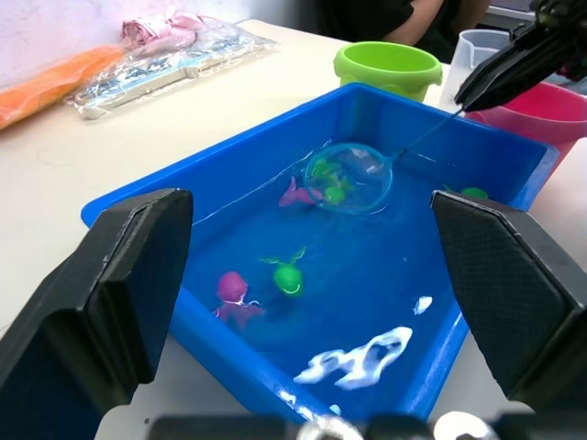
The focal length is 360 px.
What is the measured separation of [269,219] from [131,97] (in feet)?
1.027

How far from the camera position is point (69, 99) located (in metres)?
0.454

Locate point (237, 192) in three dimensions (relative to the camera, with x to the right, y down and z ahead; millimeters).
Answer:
(-43, -22, 281)

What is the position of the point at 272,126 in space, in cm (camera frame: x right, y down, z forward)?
(-1.4, -7.0, 27.0)

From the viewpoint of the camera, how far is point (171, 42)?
0.581 metres

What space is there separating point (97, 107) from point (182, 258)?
0.426 metres

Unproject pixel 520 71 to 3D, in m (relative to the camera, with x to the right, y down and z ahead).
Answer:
(0.148, -0.097, 0.232)

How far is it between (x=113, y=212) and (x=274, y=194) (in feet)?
0.760

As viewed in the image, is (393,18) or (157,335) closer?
(157,335)

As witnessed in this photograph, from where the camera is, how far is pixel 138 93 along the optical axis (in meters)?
0.477

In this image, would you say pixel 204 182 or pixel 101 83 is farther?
pixel 101 83

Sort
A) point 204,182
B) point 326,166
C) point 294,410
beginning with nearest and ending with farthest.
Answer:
point 294,410, point 204,182, point 326,166

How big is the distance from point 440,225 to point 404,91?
0.281 metres

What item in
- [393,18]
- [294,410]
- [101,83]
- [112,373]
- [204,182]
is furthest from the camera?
[393,18]

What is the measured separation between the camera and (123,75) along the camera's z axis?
48.9 cm

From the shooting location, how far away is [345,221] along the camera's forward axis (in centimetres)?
28.1

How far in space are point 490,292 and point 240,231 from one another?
210mm

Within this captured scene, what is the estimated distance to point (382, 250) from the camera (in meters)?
0.258

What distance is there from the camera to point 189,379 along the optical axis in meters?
0.170

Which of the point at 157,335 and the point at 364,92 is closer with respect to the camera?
the point at 157,335

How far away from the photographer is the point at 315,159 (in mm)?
329

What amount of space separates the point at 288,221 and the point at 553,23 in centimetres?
21.1

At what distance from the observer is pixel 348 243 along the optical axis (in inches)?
10.35
